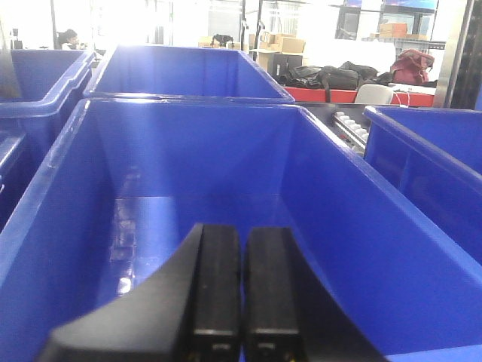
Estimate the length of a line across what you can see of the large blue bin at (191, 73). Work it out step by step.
True size ≈ 33.9 cm
Edges: (97, 70), (269, 76)
Apparent size = √((269 − 97)² + (76 − 70)²) = 172 px
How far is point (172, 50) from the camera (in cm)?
97.7
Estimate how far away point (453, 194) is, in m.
0.448
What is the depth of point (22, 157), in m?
0.424
